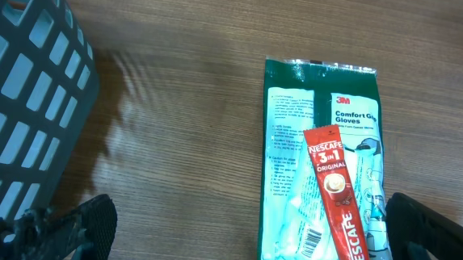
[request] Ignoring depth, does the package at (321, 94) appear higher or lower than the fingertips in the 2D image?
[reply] higher
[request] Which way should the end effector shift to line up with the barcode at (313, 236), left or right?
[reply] right
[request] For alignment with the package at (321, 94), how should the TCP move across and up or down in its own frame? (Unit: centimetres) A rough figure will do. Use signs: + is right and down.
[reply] [+8, +4]
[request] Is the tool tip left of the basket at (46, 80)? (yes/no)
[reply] no
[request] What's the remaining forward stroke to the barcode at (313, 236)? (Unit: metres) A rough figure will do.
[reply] 0.08
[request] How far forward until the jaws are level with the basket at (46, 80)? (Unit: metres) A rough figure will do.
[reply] 0.10
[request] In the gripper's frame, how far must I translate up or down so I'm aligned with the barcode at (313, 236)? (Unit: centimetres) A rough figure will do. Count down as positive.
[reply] +12
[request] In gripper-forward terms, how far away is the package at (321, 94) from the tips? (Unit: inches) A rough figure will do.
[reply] 8
